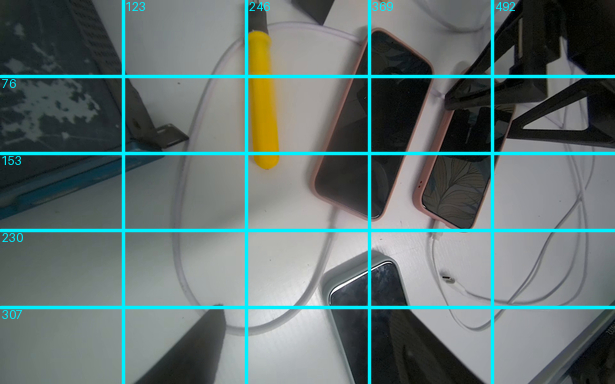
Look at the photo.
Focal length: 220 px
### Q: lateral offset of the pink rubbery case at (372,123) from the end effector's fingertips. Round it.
right: 6 cm

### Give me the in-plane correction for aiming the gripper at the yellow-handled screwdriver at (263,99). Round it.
left: 3 cm, up: 7 cm

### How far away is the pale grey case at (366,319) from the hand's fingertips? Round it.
12 cm

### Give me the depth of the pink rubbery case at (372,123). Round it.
19 cm

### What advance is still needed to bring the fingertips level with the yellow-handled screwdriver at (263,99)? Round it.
11 cm

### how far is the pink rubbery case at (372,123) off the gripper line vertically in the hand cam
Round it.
up: 5 cm

